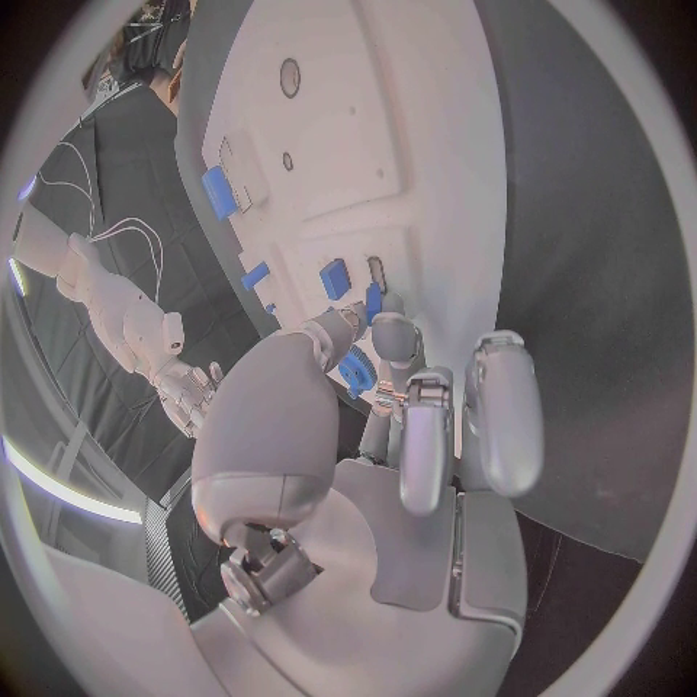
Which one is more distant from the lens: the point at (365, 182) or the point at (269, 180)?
The point at (269, 180)
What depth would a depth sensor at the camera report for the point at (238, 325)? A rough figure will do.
116 cm
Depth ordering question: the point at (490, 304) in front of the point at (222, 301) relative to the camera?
Yes
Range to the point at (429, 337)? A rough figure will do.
14 cm
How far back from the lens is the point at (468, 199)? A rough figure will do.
7 cm
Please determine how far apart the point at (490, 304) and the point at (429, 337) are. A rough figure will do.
5 cm
